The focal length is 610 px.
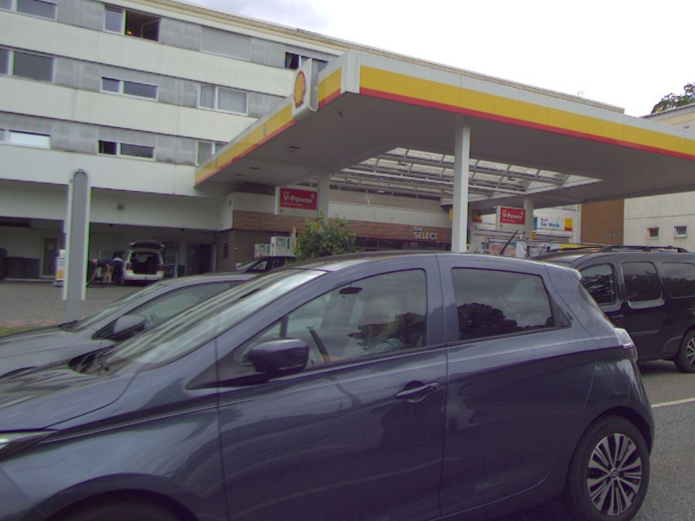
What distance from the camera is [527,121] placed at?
48.4 feet

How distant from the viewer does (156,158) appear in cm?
2958

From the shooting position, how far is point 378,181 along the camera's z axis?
96.9ft

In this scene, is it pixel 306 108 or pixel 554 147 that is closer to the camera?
pixel 306 108

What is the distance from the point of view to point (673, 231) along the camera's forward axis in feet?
106

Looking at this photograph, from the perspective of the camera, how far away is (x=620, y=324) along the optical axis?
355 centimetres

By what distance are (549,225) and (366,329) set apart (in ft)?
126

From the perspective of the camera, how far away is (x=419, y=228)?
108 ft

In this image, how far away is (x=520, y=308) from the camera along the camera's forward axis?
357cm

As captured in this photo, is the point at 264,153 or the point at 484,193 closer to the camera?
the point at 264,153

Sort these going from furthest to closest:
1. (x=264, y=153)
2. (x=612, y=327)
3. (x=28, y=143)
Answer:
(x=28, y=143) → (x=264, y=153) → (x=612, y=327)

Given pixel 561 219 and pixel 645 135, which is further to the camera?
pixel 561 219

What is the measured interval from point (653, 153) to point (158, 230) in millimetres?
25515

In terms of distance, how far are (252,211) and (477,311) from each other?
26456 mm

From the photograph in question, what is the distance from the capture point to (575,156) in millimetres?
19722

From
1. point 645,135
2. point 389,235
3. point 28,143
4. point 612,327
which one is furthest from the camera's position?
point 389,235

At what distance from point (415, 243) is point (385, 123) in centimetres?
1670

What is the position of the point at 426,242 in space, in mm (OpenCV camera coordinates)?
(4413, -959, 33176)

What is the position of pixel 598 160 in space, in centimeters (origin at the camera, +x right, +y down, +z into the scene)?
(873, -335, 2016)

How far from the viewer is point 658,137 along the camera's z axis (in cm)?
1668

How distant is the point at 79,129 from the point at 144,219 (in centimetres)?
477

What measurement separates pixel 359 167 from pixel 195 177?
9.87 meters

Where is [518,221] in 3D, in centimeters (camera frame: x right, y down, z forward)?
(781, -174, 2696)
